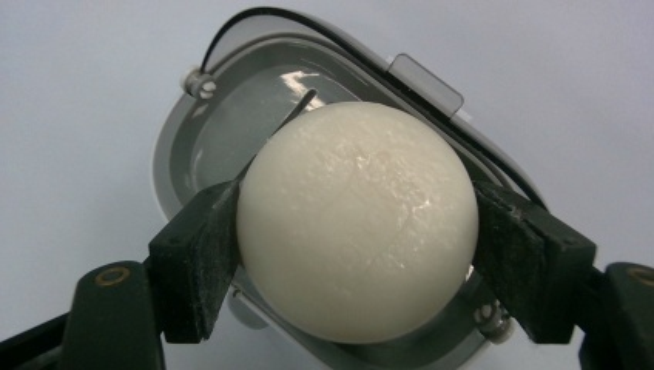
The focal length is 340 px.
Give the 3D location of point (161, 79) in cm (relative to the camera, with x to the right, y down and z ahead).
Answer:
(-8.1, -5.2, 16.4)

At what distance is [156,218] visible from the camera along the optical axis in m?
0.154

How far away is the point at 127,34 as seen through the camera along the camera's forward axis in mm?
168

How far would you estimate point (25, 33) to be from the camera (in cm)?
17.1

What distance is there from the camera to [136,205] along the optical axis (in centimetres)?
15.5

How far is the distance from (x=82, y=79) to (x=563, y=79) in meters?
0.233

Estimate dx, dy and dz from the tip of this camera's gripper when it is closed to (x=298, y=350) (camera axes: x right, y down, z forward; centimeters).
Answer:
(-2.1, 6.5, 3.1)

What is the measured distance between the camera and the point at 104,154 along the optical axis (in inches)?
6.29

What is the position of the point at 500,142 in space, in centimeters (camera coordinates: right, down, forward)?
(8.0, -1.9, 15.3)

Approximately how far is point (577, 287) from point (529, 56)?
131 mm

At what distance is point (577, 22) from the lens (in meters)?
0.159

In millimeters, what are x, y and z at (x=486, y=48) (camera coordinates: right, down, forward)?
(77, -65, 159)

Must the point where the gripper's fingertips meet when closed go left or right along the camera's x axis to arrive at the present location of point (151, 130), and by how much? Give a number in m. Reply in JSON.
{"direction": "left", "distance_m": 0.093}

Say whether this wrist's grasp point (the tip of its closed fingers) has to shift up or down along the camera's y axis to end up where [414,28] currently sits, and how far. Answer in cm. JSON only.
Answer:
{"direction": "up", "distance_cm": 8.3}

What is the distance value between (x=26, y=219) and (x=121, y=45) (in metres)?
0.095

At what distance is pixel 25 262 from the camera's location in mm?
154

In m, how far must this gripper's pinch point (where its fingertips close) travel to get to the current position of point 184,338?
0.063

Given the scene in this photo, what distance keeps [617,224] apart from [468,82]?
3.55 inches

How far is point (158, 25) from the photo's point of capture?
0.169 m

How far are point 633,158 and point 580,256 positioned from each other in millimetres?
125

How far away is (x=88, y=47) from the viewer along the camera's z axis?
0.552ft

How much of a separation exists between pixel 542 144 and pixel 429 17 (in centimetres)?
8.0
